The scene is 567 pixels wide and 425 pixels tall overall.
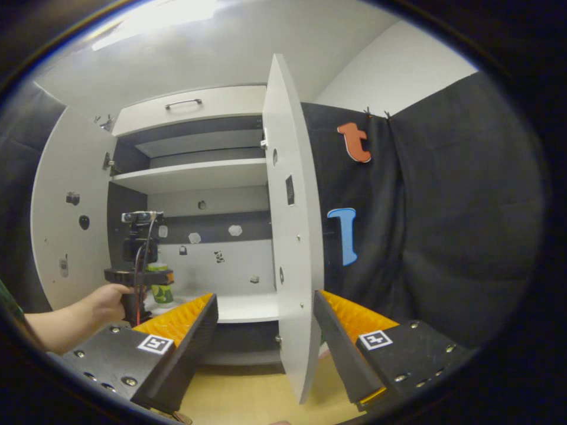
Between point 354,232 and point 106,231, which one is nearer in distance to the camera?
point 106,231

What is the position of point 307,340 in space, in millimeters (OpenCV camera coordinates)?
(34, 172, 176)

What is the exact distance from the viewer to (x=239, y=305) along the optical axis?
554 mm

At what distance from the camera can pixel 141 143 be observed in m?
0.482

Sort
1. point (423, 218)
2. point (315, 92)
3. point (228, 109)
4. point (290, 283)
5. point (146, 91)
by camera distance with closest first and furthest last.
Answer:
point (290, 283) < point (228, 109) < point (423, 218) < point (146, 91) < point (315, 92)

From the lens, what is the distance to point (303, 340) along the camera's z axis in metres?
0.193

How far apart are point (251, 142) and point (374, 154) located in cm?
72.4

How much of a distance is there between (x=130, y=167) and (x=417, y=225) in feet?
4.587

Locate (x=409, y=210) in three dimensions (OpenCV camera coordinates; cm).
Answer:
(76.1, -1.9, 95.7)

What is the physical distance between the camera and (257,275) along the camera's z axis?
73.0 cm

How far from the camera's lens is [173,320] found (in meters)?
0.086

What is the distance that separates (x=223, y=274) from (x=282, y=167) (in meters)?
0.607

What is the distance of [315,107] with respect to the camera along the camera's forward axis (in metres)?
0.959

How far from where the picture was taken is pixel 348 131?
0.965 m

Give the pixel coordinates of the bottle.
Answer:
(160,292)

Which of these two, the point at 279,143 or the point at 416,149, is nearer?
the point at 279,143

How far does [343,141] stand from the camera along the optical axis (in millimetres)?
947

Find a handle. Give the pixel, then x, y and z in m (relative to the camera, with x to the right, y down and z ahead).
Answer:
(183, 103), at (-0.301, -0.401, 0.443)

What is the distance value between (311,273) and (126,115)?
0.736 metres
